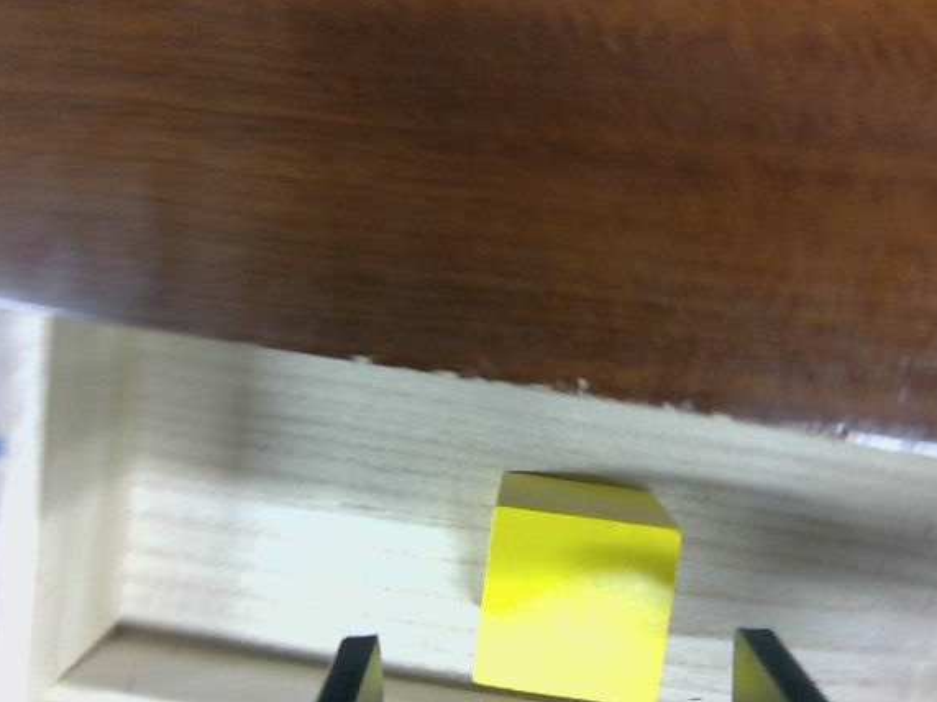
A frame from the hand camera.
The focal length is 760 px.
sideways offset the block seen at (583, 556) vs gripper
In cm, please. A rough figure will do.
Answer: 1 centimeter to the right
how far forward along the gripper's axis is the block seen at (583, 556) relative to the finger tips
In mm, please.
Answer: 37 millimeters
